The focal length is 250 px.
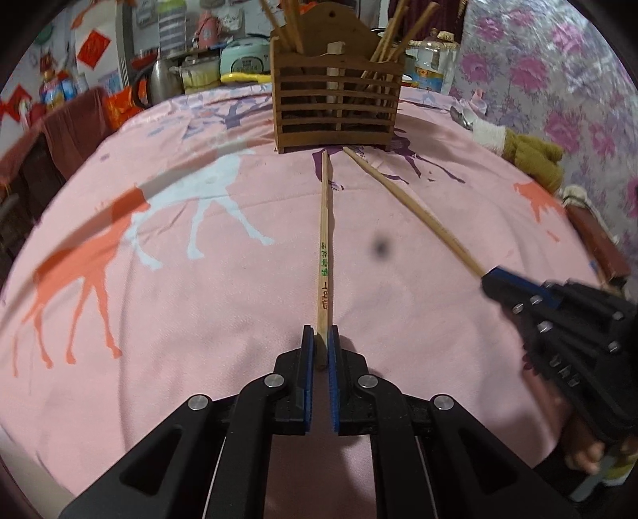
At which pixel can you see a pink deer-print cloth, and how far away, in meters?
[180, 280], 0.145 meters

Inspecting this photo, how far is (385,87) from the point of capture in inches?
8.50

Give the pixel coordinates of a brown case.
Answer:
[594, 240]

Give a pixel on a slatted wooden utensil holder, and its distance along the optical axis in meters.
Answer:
(336,108), 0.226 meters

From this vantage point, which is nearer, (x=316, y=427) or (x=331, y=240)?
(x=316, y=427)

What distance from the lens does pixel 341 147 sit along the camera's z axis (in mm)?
259

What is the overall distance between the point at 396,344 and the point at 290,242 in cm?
9.7

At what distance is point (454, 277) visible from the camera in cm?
15.7

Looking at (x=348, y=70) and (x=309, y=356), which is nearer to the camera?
(x=309, y=356)

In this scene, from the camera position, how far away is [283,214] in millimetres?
188

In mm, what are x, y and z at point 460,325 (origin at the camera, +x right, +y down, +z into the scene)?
(88, 34, 134)

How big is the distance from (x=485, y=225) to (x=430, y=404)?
0.199 m

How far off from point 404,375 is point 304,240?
0.110 m

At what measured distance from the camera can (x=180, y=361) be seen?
11.2 cm

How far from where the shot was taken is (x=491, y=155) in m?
0.297

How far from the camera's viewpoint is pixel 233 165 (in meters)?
0.233

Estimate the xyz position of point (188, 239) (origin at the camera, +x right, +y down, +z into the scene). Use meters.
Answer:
(-0.101, -0.025, 0.167)

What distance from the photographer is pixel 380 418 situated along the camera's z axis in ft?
0.204

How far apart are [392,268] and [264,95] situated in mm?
522

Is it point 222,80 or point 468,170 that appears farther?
point 222,80
